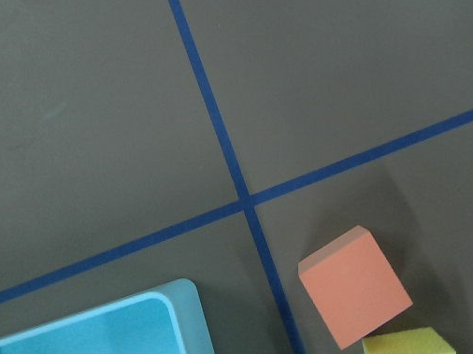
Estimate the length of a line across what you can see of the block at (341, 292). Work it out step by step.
Physical size ≈ 6.3 cm
Opposite edges: (316, 308), (388, 264)
Size in pixels = √((388 - 316)² + (308 - 264)²) = 84 px
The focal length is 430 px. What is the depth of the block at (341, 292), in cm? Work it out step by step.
Depth = focal length · physical size / size in pixels = 430 · 6.3 / 84 = 32.2 cm
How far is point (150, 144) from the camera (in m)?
0.41
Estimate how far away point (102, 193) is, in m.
0.40
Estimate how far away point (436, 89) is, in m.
0.40
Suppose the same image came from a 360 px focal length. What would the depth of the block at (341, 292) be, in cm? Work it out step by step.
Depth = focal length · physical size / size in pixels = 360 · 6.3 / 84 = 27.0 cm
